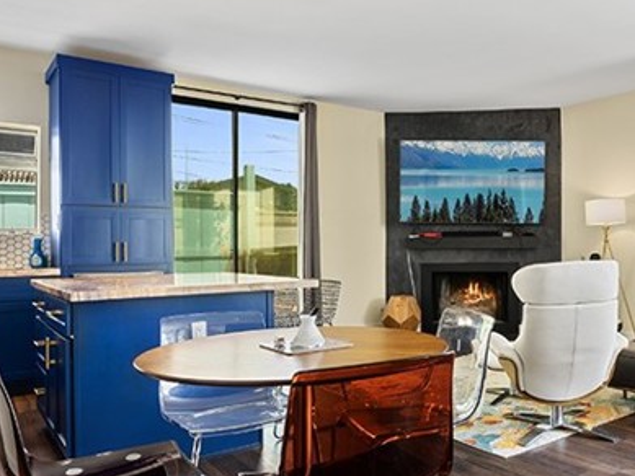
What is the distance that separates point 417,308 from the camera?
6.63 m

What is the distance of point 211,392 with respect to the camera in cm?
275

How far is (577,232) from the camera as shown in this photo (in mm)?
6134

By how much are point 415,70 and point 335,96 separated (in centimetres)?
125

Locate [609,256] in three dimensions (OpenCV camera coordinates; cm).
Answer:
(300, 19, 566)

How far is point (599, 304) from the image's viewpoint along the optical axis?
3012 mm

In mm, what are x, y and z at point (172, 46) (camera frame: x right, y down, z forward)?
(-971, -1439, 5092)

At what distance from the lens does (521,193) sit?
6.33 m

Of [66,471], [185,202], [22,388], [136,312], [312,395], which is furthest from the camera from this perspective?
[185,202]

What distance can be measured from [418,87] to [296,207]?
1.81 metres

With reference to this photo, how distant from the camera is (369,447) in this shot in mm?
1582

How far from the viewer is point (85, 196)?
5115mm

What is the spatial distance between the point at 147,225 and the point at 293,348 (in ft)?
11.2

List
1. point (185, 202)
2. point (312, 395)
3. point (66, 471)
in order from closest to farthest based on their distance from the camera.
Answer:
point (312, 395) → point (66, 471) → point (185, 202)

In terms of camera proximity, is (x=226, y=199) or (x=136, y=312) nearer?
(x=136, y=312)

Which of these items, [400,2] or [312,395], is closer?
[312,395]

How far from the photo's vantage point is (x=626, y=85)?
17.4ft

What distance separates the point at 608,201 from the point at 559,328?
9.38ft

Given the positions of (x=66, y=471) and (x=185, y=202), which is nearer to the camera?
(x=66, y=471)

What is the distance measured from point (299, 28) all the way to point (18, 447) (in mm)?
3469

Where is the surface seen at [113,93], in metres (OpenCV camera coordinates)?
(-1.41, -1.09, 5.25)

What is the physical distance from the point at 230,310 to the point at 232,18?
212 centimetres

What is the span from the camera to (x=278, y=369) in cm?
191
